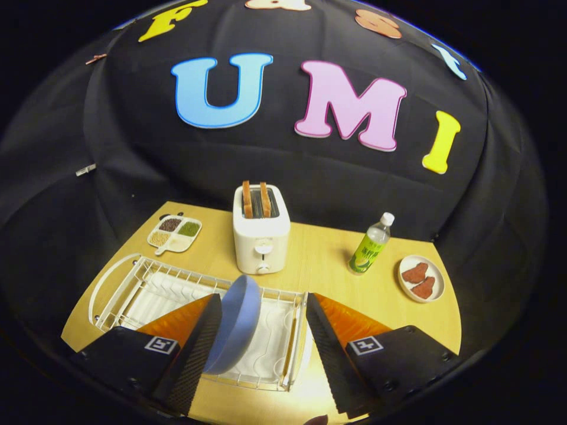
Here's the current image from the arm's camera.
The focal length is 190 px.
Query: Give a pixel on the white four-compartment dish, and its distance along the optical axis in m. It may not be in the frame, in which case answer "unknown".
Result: [173, 234], 0.533 m
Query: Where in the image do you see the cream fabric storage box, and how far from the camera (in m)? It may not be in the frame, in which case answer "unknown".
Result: unknown
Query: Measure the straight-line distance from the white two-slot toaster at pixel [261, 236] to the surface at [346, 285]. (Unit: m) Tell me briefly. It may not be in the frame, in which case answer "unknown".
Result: It comes to 0.283 m.
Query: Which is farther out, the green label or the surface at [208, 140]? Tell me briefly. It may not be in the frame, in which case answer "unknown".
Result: That would be the surface at [208, 140].
